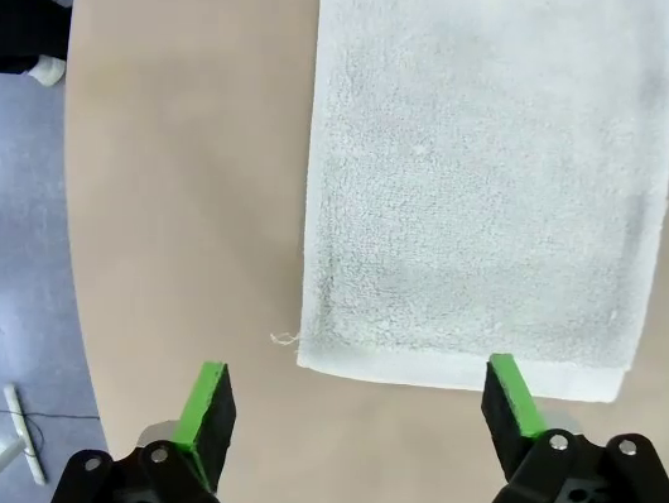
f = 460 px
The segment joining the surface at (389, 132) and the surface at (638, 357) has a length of 193 millimeters.
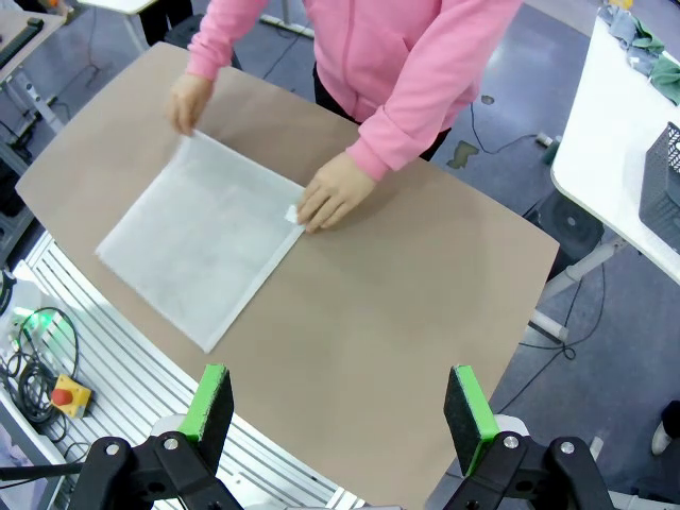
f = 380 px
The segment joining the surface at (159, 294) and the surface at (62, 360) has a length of 390 millimeters.
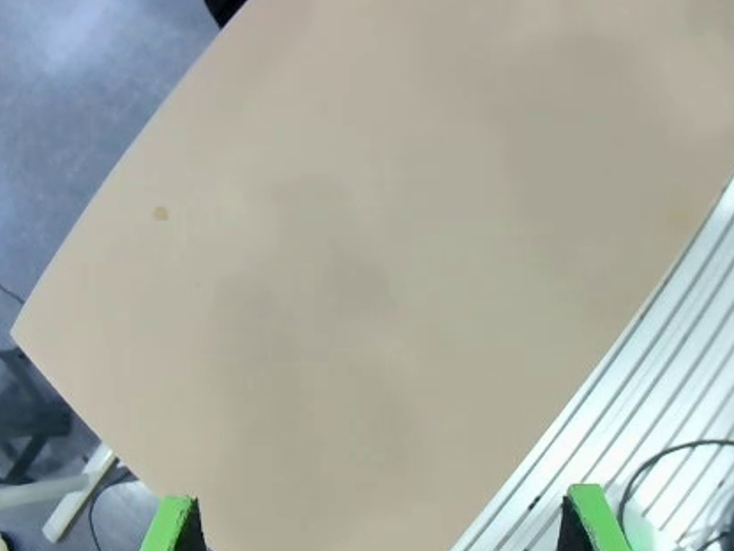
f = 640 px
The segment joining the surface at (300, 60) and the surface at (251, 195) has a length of 175 millimeters.
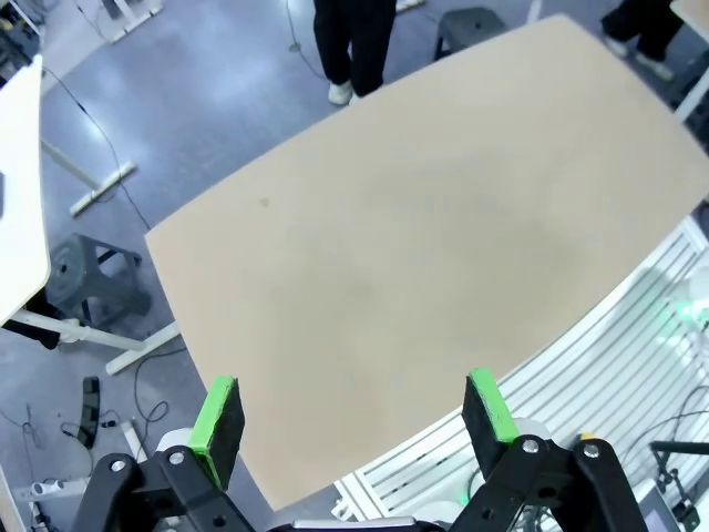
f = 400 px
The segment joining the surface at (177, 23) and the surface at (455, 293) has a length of 2870 millimeters.
